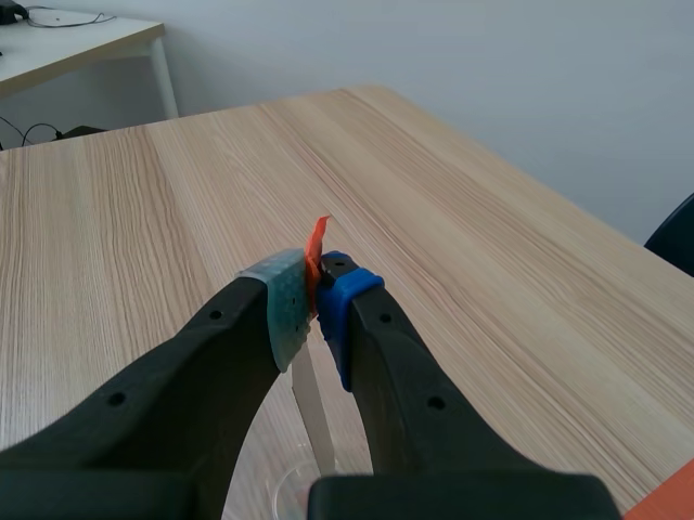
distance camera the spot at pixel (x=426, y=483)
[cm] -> around 4.5 cm
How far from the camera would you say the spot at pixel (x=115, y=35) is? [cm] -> around 92.8 cm
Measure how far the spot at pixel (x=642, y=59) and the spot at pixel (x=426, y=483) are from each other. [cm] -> around 98.1 cm
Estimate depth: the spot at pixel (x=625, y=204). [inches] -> around 37.3 in
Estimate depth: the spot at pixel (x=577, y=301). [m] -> around 0.371 m
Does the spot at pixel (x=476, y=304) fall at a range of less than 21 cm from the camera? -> no
